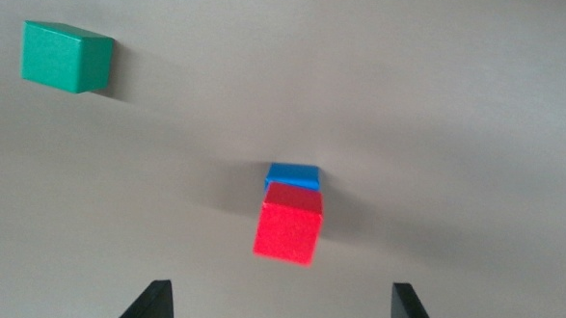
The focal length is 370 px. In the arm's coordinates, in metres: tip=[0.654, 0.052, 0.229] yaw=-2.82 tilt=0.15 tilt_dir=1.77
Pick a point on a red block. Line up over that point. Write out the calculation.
Red block: at (292, 210)
Where the gripper would land: (302, 156)
Offset right in the image ≈ -0.005 m
Offset up in the image ≈ -0.021 m
Image right, in the arm's axes = (cos(yaw), sin(yaw)) = (cos(-2.82), sin(-2.82)) = (-0.949, -0.316)
Image up, in the arm's axes = (-sin(yaw), cos(yaw)) = (0.316, -0.949)
Move = offset right * image right + offset up * image up = -0.005 * (-0.949, -0.316) + (-0.021) * (0.316, -0.949) = (-0.002, 0.022) m
Goal = tip + move = (0.654, 0.052) + (-0.002, 0.022) = (0.652, 0.074) m
Length of the move = sqrt((-0.002)^2 + 0.022^2) = 0.022 m
Lined up to begin with (within 0.02 m)? 0.022 >= 0.02, so no
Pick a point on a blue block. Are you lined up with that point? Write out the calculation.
Blue block: at (285, 173)
Where the gripper would land: (302, 156)
Offset right in the image ≈ -0.015 m
Offset up in the image ≈ -0.010 m
Image right, in the arm's axes = (cos(yaw), sin(yaw)) = (cos(-2.82), sin(-2.82)) = (-0.949, -0.316)
Image up, in the arm's axes = (-sin(yaw), cos(yaw)) = (0.316, -0.949)
Move = offset right * image right + offset up * image up = -0.015 * (-0.949, -0.316) + (-0.010) * (0.316, -0.949) = (0.011, 0.014) m
Goal = tip + move = (0.654, 0.052) + (0.011, 0.014) = (0.665, 0.066) m
Length of the move = sqrt(0.011^2 + 0.014^2) = 0.018 m
Lined up (within 0.02 m)? 0.018 < 0.02, so yes
